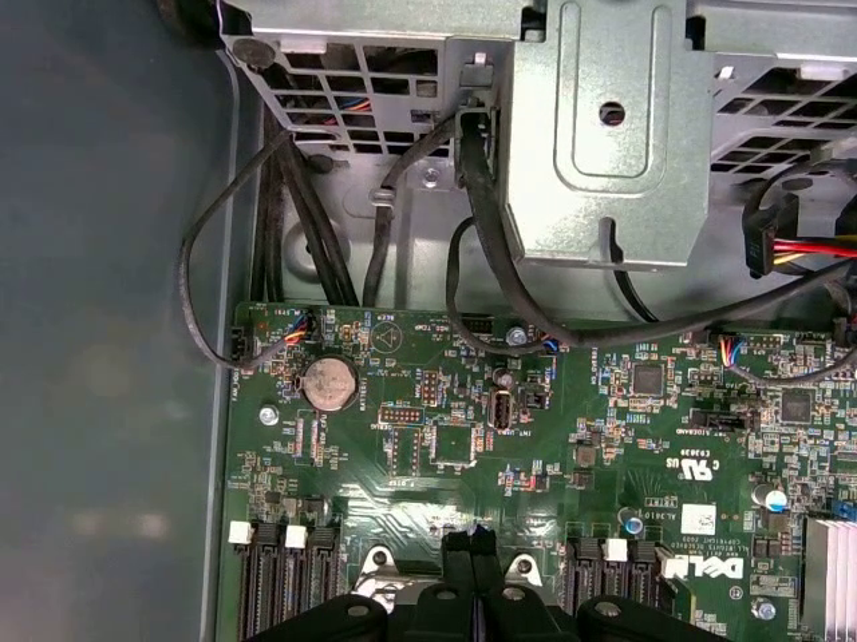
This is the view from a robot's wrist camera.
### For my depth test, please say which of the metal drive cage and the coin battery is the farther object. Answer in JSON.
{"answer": "coin battery"}

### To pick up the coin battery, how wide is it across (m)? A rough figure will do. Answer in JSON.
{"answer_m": 0.02}

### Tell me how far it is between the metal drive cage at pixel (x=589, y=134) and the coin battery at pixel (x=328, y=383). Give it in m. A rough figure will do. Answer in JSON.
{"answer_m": 0.13}

